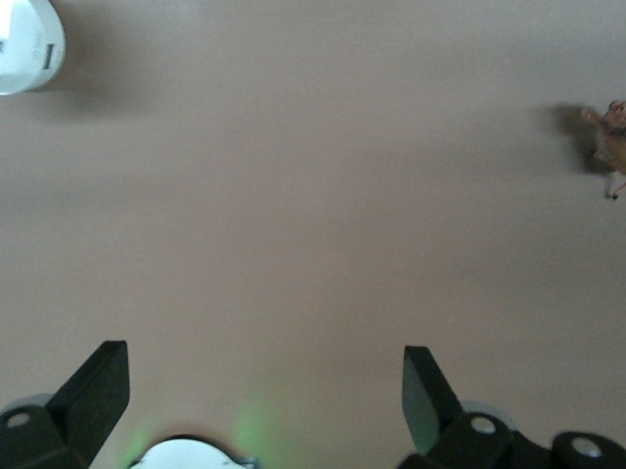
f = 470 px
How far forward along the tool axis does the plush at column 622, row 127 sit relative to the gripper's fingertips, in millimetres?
~272 mm

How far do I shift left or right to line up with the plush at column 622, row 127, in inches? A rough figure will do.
right 12 in

